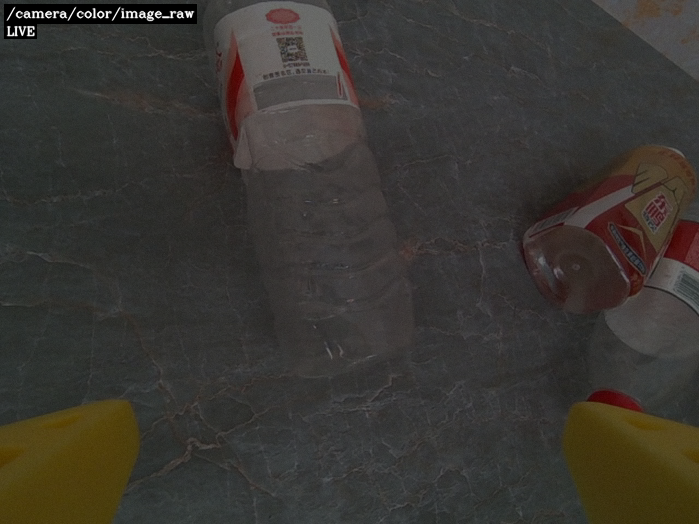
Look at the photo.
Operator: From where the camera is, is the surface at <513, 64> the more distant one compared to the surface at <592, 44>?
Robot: no
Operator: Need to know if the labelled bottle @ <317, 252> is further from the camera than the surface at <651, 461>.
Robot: yes
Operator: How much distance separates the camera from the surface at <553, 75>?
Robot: Its depth is about 377 mm.
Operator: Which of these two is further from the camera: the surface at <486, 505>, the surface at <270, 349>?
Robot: The surface at <486, 505>, it's more distant.
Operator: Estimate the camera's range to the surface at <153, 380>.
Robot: I'd estimate 182 mm.
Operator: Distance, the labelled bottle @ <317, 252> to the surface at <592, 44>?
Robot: 421 mm
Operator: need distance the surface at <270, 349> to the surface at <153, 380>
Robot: That's roughly 53 mm.
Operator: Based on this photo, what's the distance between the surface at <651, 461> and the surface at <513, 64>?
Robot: They're about 359 mm apart.
